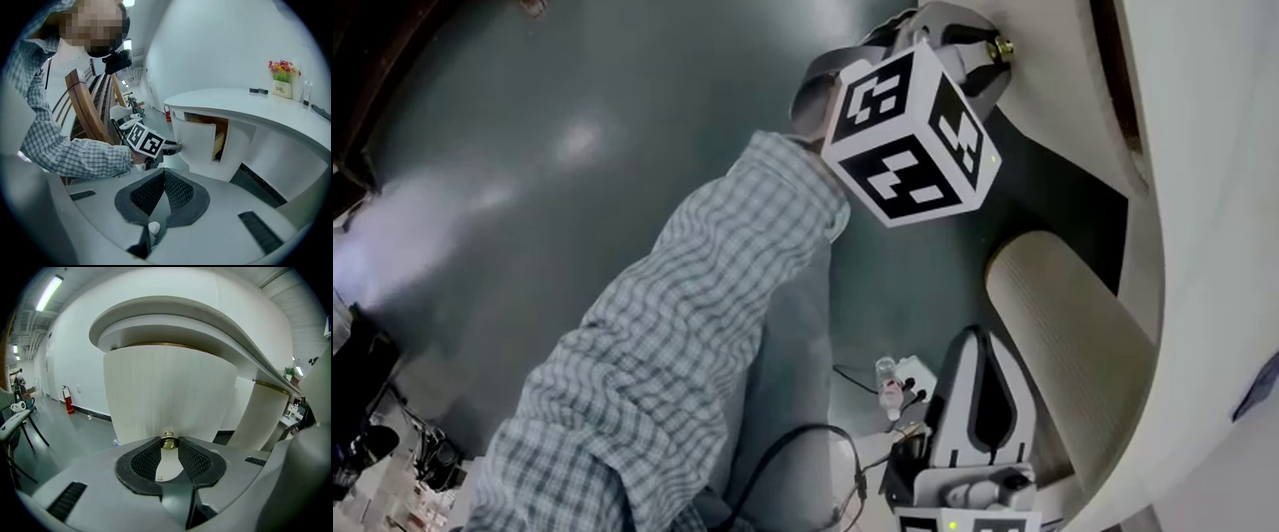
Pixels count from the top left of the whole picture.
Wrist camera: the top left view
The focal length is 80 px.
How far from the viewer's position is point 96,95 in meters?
0.907

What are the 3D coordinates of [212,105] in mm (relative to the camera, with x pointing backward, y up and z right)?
(-169, 62, 113)

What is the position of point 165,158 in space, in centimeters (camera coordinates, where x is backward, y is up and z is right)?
(-105.2, -39.0, -0.3)

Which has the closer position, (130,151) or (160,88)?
(130,151)

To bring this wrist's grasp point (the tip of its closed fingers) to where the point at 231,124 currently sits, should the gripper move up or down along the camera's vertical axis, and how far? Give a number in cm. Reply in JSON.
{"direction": "up", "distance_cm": 7.1}

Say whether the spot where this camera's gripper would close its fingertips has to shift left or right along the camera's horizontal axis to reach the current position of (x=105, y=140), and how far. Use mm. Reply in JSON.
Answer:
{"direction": "left", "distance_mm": 618}

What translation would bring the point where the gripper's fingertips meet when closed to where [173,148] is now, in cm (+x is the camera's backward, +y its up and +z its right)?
(-15.9, -1.0, 3.1)

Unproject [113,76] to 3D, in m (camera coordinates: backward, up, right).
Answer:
(-1.871, 1.691, -1.644)

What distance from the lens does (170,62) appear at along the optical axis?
1.132 meters

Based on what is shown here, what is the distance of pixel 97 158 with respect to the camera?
15.7 centimetres

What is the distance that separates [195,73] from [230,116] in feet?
3.078

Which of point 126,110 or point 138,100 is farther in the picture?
point 138,100

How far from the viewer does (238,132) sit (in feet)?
0.676

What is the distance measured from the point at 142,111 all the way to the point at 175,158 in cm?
300.1

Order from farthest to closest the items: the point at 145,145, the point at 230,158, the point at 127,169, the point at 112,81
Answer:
the point at 112,81 → the point at 230,158 → the point at 127,169 → the point at 145,145

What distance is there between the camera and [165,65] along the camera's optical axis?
1.320 metres

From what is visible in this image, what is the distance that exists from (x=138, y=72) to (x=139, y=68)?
51.8 cm

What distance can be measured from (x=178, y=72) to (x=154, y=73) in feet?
4.766

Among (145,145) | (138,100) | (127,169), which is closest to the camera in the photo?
(145,145)

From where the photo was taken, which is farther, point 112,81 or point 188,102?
point 112,81

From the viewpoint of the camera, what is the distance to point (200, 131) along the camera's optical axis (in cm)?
21.5

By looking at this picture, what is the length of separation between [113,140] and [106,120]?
12.90 inches

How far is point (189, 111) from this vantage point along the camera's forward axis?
213 mm

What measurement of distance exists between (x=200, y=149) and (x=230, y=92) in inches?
12.44

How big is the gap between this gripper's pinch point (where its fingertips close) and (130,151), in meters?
0.149

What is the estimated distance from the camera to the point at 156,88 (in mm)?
2419

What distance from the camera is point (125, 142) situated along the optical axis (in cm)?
157.1
